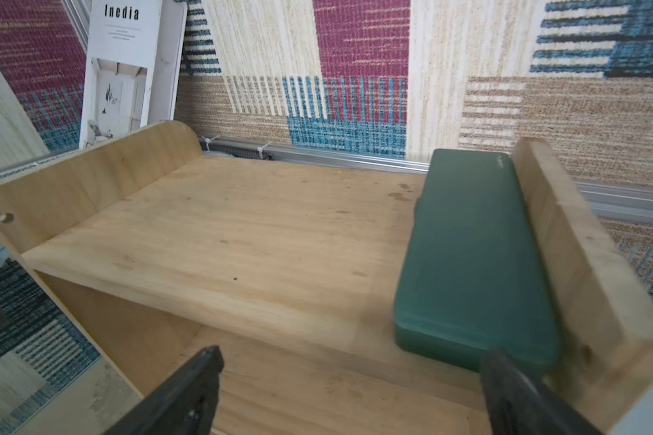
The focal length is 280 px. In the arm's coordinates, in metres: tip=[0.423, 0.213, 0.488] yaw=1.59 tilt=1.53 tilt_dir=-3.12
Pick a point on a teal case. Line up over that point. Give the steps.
Teal case: at (471, 303)
Going straight down, the gripper lands at: (358, 431)
Error right in the picture ≈ 0.057 m
Error up in the picture ≈ 0.038 m
Picture right, in the arm's axes = (cos(yaw), sin(yaw)) = (cos(1.59), sin(1.59)) = (-0.019, 1.000)
Picture up, in the arm's axes = (-sin(yaw), cos(yaw)) = (-1.000, -0.019)
Move = error right × picture right + error up × picture up = 0.057 × (-0.019, 1.000) + 0.038 × (-1.000, -0.019) = (-0.039, 0.056) m
Target = tip + move = (0.423, 0.213) + (-0.039, 0.056) = (0.384, 0.269) m
Length of the move = √((-0.039)² + 0.056²) = 0.068 m
Lined up to begin with (within 0.02 m)? 0.068 ≥ 0.02, so no
